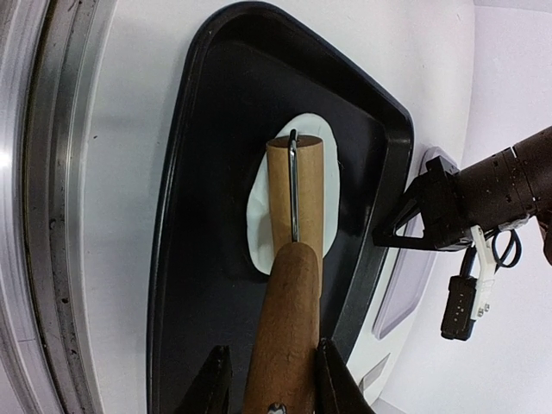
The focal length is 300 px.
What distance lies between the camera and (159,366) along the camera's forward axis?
0.15 m

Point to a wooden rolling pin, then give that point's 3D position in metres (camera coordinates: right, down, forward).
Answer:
(310, 188), at (0.020, -0.010, 0.147)

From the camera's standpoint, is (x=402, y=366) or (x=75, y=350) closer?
(x=75, y=350)

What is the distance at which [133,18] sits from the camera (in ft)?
0.31

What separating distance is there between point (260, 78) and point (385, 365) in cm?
67.7

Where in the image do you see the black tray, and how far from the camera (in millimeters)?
(190,172), 136 millimeters

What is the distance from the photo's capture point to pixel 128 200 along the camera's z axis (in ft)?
0.39

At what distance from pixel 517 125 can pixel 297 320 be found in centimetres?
70.5

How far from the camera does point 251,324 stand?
0.20 m

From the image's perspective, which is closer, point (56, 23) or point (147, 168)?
point (56, 23)

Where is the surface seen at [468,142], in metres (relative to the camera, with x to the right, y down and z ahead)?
(0.465, -0.151, 0.575)

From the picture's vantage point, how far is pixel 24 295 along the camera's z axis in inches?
3.46

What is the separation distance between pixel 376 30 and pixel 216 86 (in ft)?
0.55

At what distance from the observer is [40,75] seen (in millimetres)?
80

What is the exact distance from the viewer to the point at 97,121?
0.329 feet

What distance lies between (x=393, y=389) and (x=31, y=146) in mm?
940

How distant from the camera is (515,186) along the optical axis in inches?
6.43

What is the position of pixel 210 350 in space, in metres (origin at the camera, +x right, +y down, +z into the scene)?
(-0.040, 0.095, 0.179)

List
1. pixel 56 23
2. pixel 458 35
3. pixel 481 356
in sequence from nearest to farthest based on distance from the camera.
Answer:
pixel 56 23, pixel 458 35, pixel 481 356
